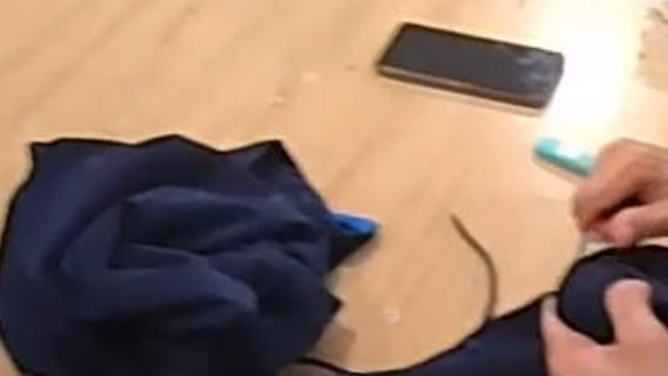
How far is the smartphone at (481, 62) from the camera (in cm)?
115.0
